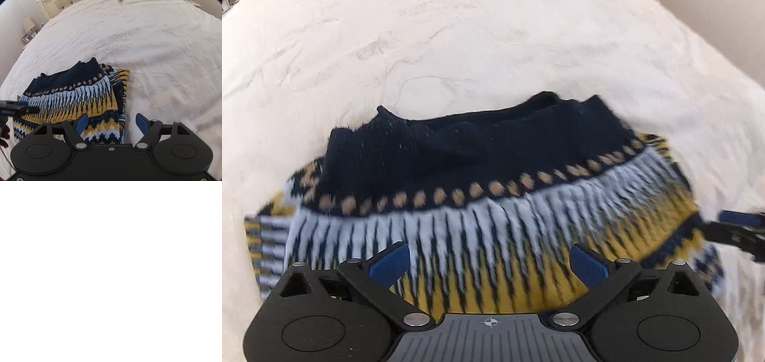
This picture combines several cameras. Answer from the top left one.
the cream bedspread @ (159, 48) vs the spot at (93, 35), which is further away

the spot at (93, 35)

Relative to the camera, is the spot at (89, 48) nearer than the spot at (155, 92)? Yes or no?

no

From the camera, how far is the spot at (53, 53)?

43.5 cm

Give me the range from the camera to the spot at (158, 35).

30.7 cm

